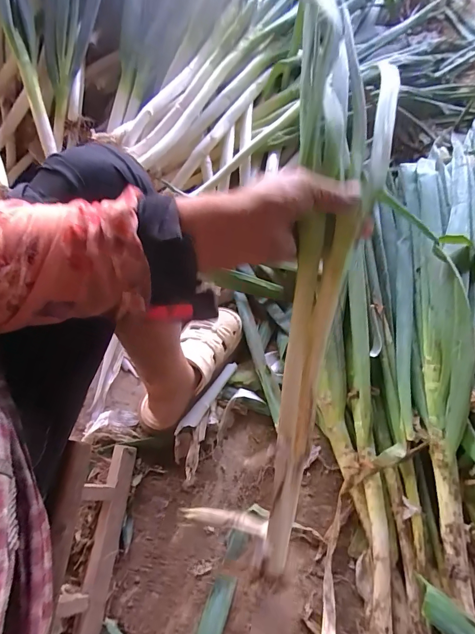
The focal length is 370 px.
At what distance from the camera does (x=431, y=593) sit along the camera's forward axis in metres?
0.492

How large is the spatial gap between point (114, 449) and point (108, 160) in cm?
47.4

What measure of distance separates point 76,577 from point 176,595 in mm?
155

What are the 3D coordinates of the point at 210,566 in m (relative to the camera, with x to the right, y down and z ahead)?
(-0.042, 0.391, 0.597)

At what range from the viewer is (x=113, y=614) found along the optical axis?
0.568m

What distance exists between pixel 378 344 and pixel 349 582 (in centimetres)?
37.5

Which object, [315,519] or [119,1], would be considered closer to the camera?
[315,519]

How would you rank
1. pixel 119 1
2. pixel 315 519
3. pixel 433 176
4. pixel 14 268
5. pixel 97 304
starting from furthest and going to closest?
1. pixel 119 1
2. pixel 433 176
3. pixel 315 519
4. pixel 97 304
5. pixel 14 268

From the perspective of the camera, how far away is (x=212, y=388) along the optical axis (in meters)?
0.661

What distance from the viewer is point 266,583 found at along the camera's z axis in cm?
36.5

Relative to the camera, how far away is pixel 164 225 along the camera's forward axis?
0.868 ft

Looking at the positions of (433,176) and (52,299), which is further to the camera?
(433,176)

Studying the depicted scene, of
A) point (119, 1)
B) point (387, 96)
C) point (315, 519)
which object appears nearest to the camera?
point (387, 96)

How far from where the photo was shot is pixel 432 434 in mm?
566

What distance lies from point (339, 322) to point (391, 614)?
42.9 centimetres

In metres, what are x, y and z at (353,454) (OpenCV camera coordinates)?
(0.189, 0.224, 0.619)

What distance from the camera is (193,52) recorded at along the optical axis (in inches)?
31.35

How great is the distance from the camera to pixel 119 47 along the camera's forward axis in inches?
32.86

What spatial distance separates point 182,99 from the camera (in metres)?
0.745

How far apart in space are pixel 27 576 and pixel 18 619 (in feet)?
0.094

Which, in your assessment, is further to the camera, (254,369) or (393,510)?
(254,369)

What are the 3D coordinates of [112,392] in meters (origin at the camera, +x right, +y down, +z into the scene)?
(-0.231, 0.139, 0.691)

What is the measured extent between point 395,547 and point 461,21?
4.695 feet
